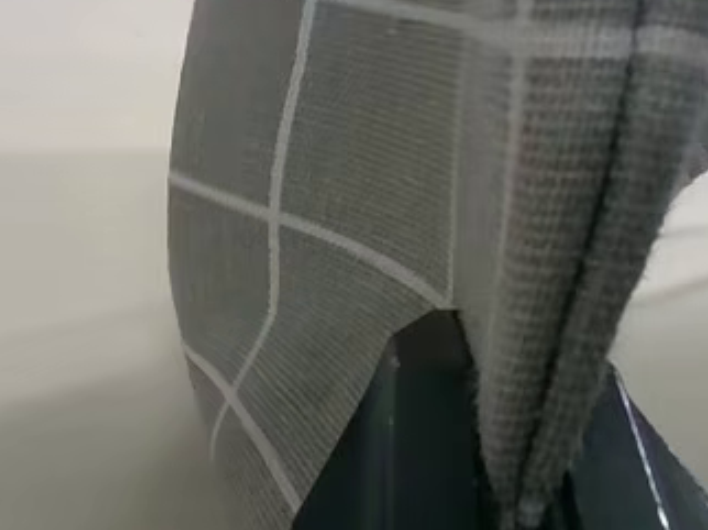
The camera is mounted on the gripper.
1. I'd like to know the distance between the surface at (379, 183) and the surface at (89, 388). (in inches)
4.1 inches
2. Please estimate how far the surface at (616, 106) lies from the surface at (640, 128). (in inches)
0.1 inches
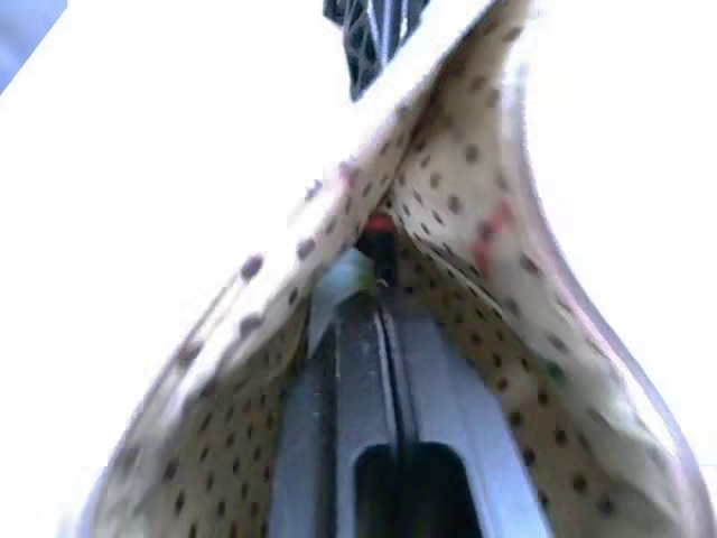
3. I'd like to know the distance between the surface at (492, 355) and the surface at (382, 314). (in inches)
0.9 inches
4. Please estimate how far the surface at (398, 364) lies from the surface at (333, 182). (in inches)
1.1 inches
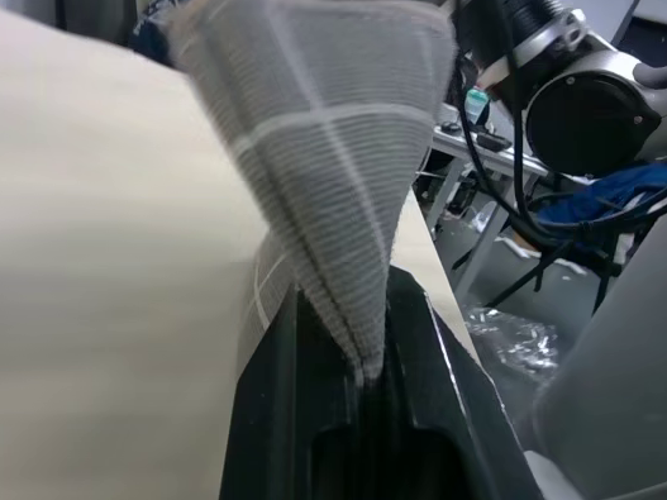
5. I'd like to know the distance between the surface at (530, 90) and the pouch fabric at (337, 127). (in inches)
11.3 inches
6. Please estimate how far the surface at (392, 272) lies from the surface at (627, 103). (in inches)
11.1 inches
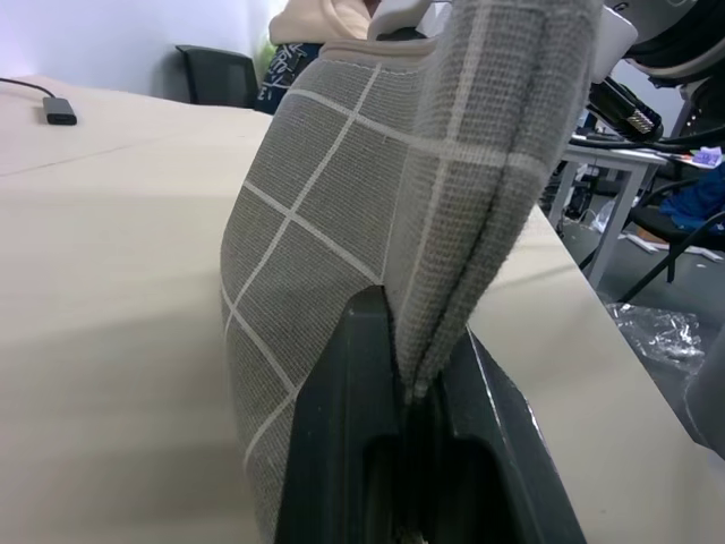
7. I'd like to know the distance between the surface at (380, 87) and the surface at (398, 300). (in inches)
3.3 inches
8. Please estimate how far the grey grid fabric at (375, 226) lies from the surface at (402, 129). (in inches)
1.1 inches
